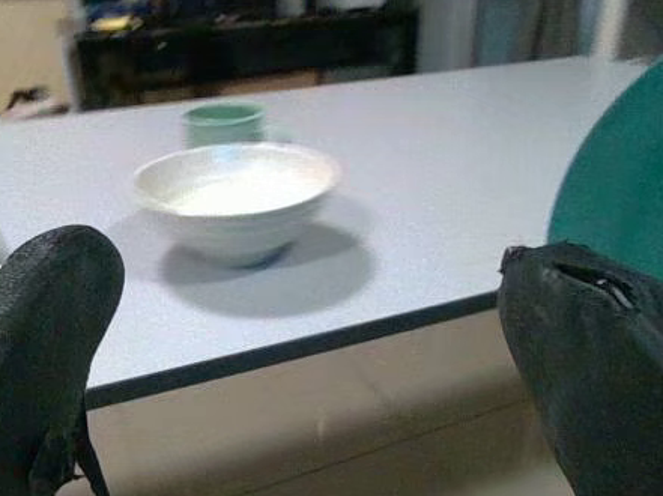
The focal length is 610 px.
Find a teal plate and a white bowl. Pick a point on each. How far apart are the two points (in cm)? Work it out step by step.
Teal plate: at (647, 196), depth ≈ 21.0 cm
White bowl: at (242, 196), depth ≈ 53.5 cm
Gap in the image plane ≈ 14.8 cm
Depth gap = 53.5 - 21.0 = 32.5 cm
Distance = sqrt(gap in the image plane^2 + depth gap^2) = sqrt(14.8^2 + 32.5^2) = 35.7 cm
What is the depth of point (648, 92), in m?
0.201
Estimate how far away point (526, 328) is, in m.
0.090
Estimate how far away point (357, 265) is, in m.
0.464
